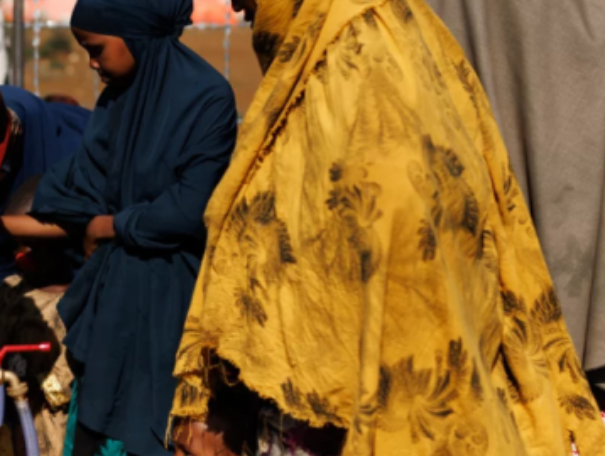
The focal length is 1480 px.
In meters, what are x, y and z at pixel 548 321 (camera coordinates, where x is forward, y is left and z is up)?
(2.25, -0.37, -0.14)

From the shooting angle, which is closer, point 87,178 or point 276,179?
point 276,179

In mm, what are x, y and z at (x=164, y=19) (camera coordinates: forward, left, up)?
(3632, 340, 516)

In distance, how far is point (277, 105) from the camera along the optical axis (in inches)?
84.4

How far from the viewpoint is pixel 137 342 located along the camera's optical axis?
3532 mm

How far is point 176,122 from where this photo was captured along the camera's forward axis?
3.55m

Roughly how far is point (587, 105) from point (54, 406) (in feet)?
5.51

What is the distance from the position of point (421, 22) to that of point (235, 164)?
35 cm

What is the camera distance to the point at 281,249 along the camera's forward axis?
213 centimetres

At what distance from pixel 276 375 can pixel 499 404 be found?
320mm

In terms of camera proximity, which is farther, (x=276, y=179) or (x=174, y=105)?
(x=174, y=105)

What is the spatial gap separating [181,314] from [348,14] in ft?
5.16

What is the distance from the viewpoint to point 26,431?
105 inches

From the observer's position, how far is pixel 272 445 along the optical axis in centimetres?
227

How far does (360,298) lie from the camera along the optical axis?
203 centimetres

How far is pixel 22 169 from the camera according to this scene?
13.9 feet

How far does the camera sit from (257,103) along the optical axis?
2203 millimetres

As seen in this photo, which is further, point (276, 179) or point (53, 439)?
point (53, 439)

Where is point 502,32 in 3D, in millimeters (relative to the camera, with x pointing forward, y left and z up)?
(2471, -332, 324)

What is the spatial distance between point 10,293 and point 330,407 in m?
2.18

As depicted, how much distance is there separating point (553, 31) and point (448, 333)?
0.67 m
